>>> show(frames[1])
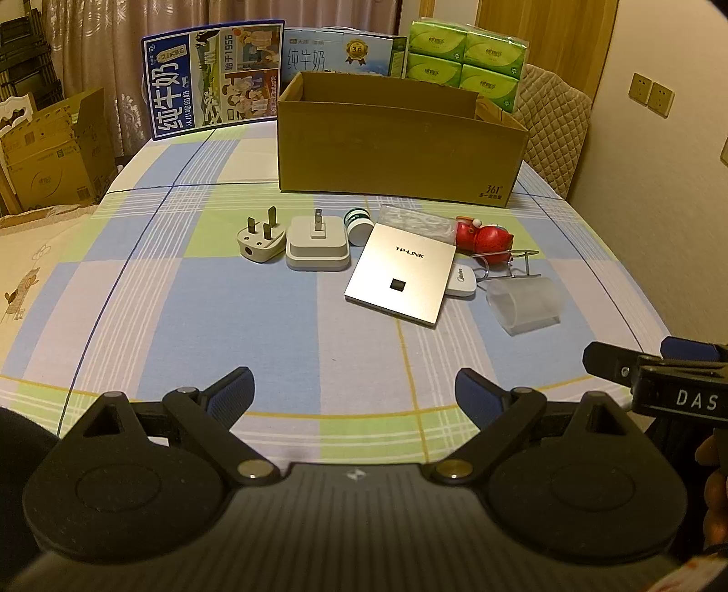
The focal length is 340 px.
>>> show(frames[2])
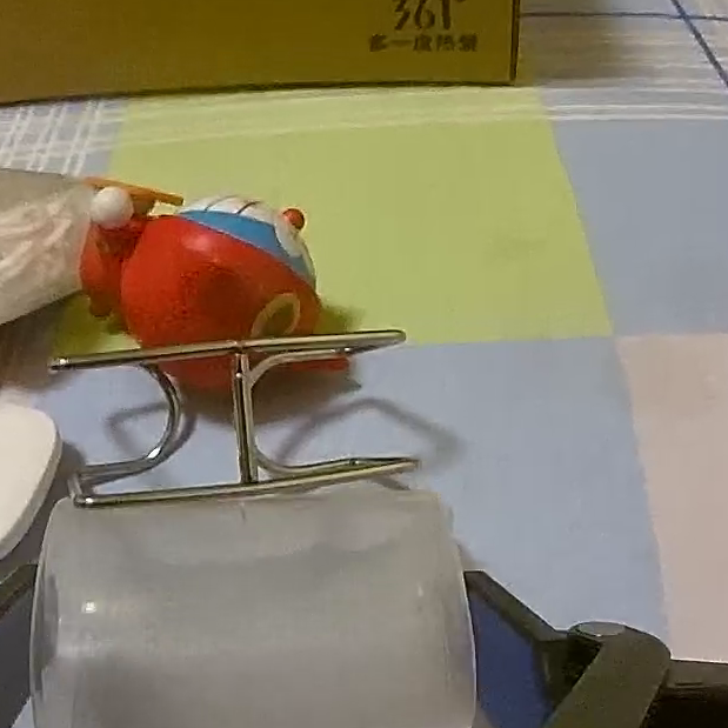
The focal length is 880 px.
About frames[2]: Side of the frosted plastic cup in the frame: left.
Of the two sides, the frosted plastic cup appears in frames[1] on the right.
